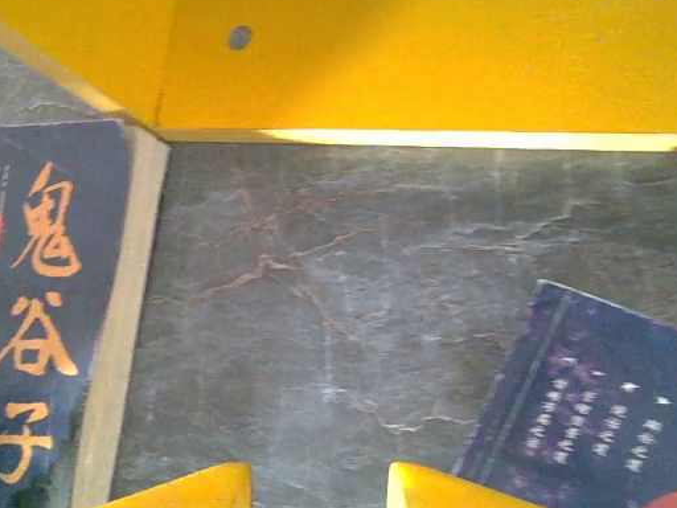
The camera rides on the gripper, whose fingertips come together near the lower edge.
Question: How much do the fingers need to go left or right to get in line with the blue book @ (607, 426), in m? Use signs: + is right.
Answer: +0.076

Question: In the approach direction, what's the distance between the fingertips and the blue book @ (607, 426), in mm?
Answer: 39

